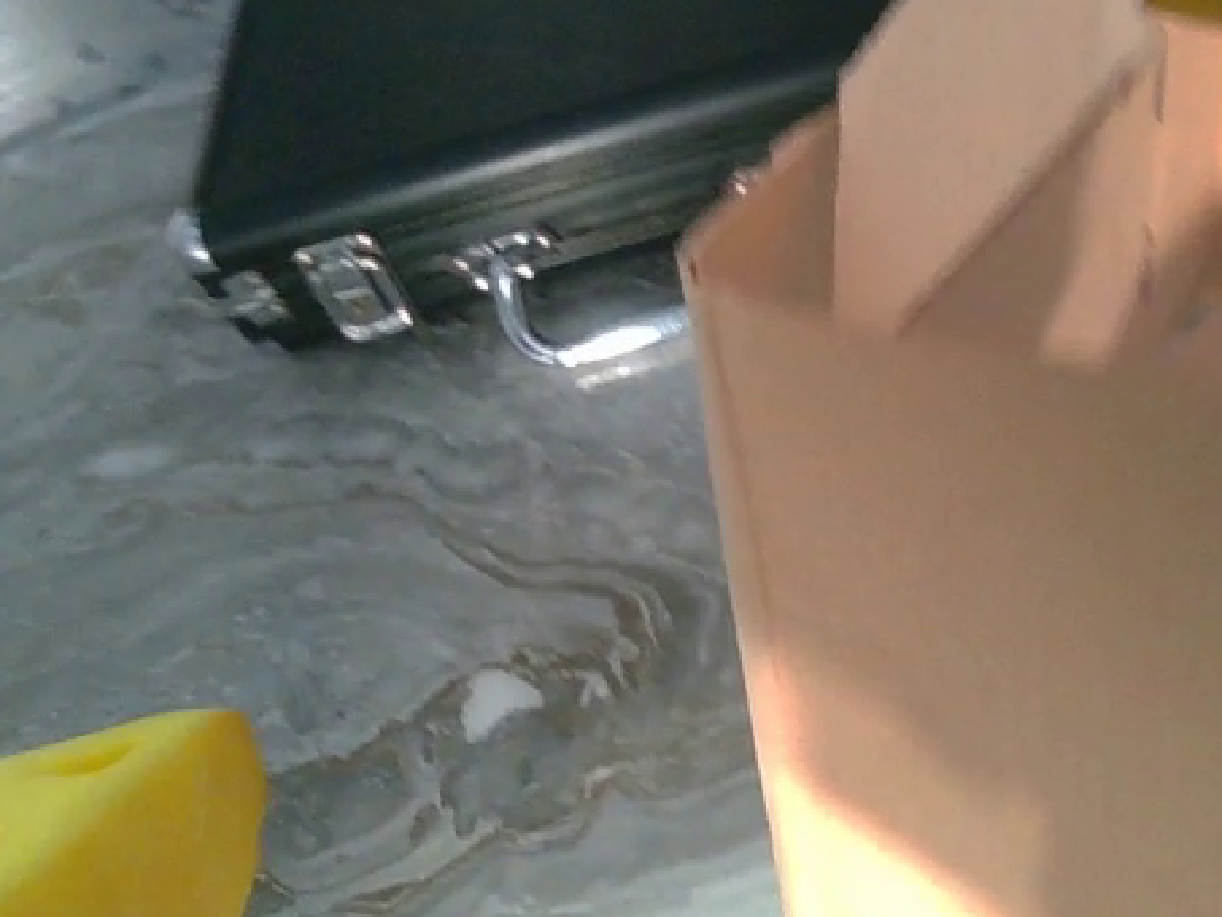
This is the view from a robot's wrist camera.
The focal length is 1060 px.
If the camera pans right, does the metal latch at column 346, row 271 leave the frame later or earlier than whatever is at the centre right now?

earlier

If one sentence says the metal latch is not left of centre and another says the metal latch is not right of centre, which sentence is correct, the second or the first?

the second

